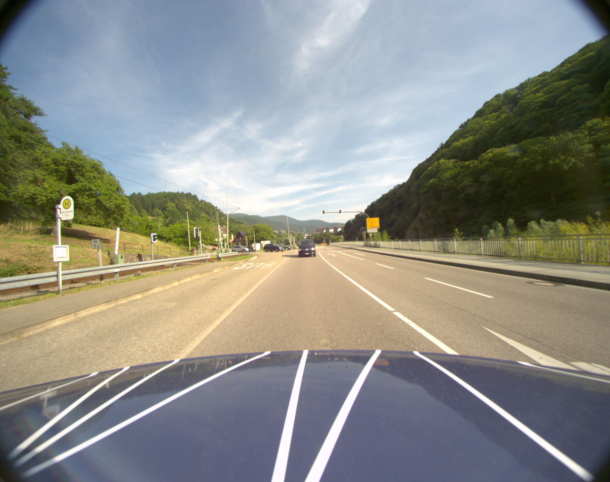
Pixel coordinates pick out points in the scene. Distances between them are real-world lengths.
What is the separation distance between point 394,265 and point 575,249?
7724 mm

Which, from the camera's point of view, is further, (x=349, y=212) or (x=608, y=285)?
(x=349, y=212)

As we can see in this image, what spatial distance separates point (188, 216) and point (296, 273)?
37252mm

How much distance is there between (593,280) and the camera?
264 inches

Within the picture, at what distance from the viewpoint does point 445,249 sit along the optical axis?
17102mm

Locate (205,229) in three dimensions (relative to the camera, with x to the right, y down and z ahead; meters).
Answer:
(-35.43, -4.74, 75.48)

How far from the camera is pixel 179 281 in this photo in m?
9.28

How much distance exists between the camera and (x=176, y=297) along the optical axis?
23.8 ft

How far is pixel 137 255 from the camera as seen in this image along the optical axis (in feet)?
68.2

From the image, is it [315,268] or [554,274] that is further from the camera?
[315,268]

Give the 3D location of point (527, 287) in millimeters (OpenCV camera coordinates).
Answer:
(7415, 1462, 7188)

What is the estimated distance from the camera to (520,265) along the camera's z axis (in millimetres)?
10359

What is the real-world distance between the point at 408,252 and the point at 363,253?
650 cm

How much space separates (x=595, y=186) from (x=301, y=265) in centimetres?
8587

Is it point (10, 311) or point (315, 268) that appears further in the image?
point (315, 268)

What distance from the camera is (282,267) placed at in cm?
1486

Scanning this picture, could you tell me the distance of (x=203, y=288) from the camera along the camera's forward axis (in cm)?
850

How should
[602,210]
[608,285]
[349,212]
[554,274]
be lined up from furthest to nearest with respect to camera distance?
1. [602,210]
2. [349,212]
3. [554,274]
4. [608,285]

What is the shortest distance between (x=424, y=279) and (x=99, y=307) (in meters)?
11.0

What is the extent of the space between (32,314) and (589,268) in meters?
18.2

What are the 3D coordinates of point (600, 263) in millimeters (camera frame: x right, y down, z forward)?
(12049, 837, 8775)

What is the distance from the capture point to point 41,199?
18.9 m

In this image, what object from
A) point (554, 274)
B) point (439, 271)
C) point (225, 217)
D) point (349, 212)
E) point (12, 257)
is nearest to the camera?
point (554, 274)
